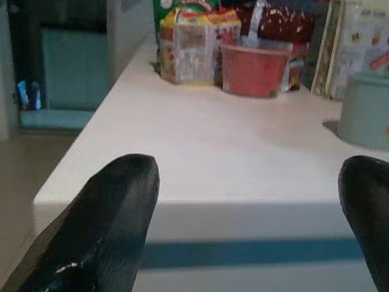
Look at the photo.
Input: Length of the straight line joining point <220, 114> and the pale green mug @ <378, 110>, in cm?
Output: 19.9 centimeters.
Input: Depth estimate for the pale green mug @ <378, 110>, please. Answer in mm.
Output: 360 millimeters.
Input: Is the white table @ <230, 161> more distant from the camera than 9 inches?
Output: Yep.
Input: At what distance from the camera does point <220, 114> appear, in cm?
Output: 46.8 centimeters.
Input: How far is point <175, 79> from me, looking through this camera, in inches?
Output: 24.8 inches.
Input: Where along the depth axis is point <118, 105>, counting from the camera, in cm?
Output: 46.7 centimeters.
